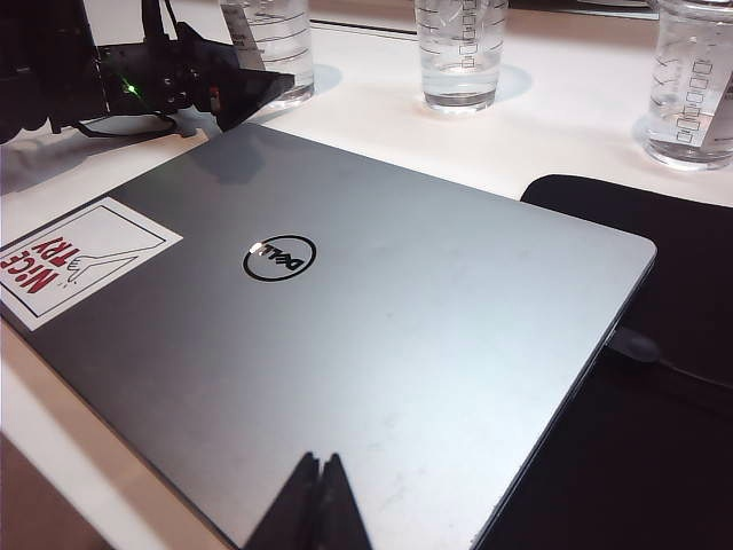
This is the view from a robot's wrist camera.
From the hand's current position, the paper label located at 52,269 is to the left.
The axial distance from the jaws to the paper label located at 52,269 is 18.7 cm.
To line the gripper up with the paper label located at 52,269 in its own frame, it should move 17.6 cm left and 7.1 cm down.
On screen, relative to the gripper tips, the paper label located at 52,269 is higher.
